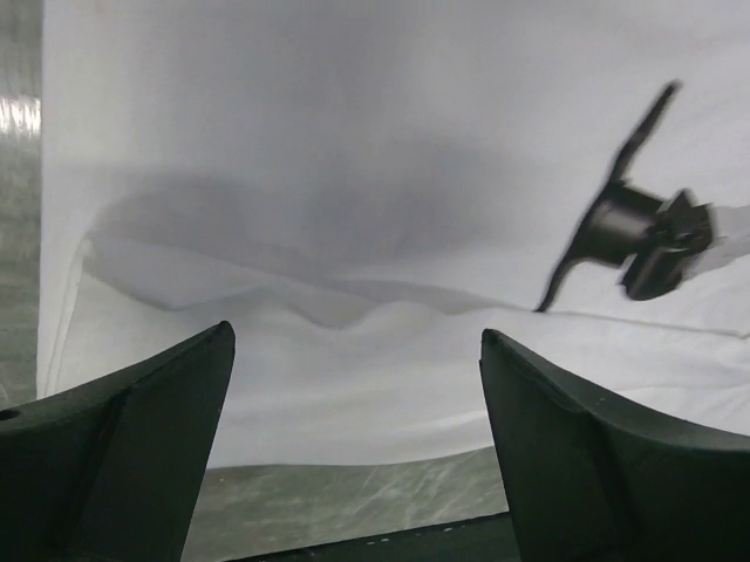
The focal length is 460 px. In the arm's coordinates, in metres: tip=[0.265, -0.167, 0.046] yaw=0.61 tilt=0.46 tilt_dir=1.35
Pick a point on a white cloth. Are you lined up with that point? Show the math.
White cloth: at (358, 180)
Going straight down, the gripper lands at: (325, 278)
Error right in the image ≈ 0.013 m
Error up in the image ≈ 0.040 m
Image right, in the arm's axes = (cos(yaw), sin(yaw)) = (cos(0.61), sin(0.61)) = (0.820, 0.573)
Image up, in the arm's axes = (-sin(yaw), cos(yaw)) = (-0.573, 0.820)
Move = error right × image right + error up × image up = 0.013 × (0.820, 0.573) + 0.040 × (-0.573, 0.820) = (-0.012, 0.040) m
Goal = tip + move = (0.265, -0.167) + (-0.012, 0.040) = (0.253, -0.127) m
Distance to move = √((-0.012)² + 0.040²) = 0.042 m
Lined up (within 0.02 m)? 0.042 ≥ 0.02, so no
